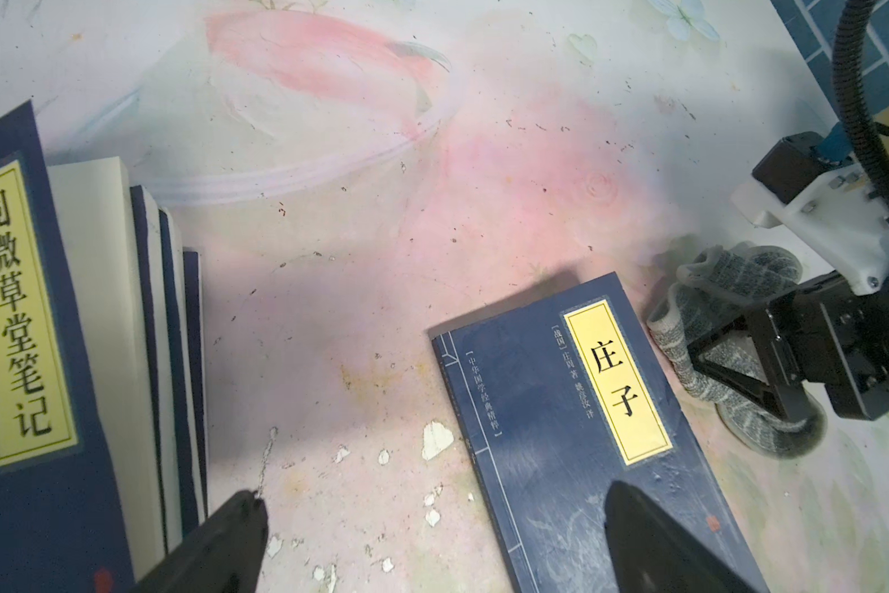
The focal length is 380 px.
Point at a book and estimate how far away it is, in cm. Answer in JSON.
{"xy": [565, 403], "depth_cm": 22.8}
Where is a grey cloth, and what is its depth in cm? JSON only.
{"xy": [731, 278], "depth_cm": 28.0}
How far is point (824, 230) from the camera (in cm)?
19.8
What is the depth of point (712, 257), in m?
0.293
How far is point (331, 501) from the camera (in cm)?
19.5
